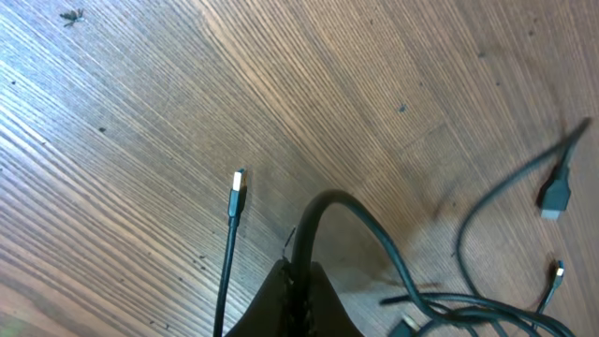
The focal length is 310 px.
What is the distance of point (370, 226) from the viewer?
260 mm

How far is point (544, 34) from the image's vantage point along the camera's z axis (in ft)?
0.728

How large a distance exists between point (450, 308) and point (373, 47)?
11.70 inches

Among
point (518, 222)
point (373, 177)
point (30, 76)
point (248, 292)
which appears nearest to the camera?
point (30, 76)

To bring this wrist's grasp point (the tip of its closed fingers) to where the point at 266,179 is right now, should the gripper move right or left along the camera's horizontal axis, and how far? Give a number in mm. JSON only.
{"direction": "left", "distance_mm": 25}

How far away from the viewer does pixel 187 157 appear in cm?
21.5

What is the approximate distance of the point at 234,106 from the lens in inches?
8.08

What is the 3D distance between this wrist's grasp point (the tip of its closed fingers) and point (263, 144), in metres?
0.138

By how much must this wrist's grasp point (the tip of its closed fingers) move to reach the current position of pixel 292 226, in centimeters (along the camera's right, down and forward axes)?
(-0.5, 1.4, 15.9)

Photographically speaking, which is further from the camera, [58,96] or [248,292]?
[248,292]

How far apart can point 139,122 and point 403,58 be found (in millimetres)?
185

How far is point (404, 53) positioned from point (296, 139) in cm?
9.7

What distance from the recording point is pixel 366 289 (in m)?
0.301

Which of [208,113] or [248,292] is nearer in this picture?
[208,113]

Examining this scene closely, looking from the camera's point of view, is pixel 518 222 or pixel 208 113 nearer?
pixel 208 113

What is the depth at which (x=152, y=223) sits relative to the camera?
231mm

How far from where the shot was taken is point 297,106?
0.698 feet

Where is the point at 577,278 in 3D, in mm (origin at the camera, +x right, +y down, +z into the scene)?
(329, 129, 356)

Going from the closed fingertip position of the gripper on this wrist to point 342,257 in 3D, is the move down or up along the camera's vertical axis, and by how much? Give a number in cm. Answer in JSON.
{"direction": "down", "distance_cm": 4.7}

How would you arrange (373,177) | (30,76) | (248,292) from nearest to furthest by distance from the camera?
1. (30,76)
2. (373,177)
3. (248,292)

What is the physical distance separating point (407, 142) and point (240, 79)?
0.137 metres

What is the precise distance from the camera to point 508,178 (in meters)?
0.274

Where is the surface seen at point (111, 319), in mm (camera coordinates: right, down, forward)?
(-165, 132, 263)

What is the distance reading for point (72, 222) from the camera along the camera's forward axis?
22.0cm

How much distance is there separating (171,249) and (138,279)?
4.2 centimetres

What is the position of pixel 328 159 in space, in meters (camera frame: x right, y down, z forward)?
(0.022, -0.008, 0.234)

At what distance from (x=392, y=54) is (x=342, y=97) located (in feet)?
0.148
